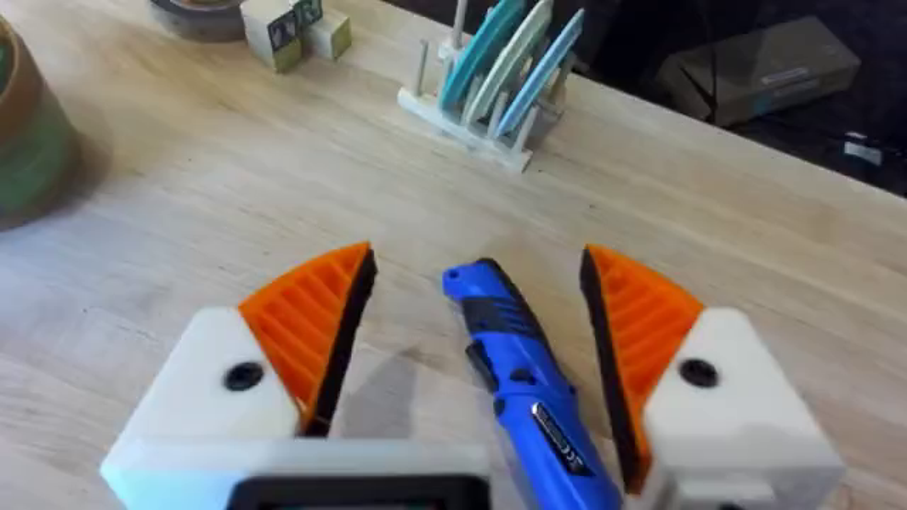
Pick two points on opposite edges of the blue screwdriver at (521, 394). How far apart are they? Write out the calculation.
True size ≈ 5.0 cm
Opposite edges: (493, 406), (564, 376)
Size in pixels = √((564 − 493)² + (406 − 376)²) = 77 px
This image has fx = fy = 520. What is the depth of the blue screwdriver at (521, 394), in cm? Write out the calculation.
Depth = focal length × true size / size in pixels = 520 × 5.0 / 77 = 33.8 cm
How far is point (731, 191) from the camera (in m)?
0.471
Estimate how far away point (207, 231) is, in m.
0.387
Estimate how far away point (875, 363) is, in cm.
41.4
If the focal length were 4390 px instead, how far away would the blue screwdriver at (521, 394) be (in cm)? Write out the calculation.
Depth = focal length × true size / size in pixels = 4390 × 5.0 / 77 = 285.1 cm
